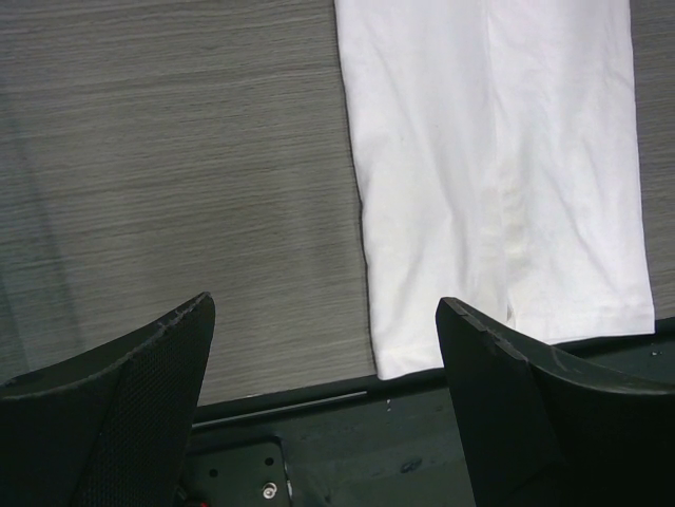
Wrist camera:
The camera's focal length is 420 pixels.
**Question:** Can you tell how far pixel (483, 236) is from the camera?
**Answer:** About 0.315 m.

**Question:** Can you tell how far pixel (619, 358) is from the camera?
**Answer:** About 0.340 m.

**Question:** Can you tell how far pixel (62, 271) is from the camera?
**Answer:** About 0.278 m.

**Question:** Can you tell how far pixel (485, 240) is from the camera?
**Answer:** About 0.315 m.

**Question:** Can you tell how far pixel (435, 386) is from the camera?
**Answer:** About 0.322 m.

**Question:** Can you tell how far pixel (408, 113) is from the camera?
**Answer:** About 0.299 m.

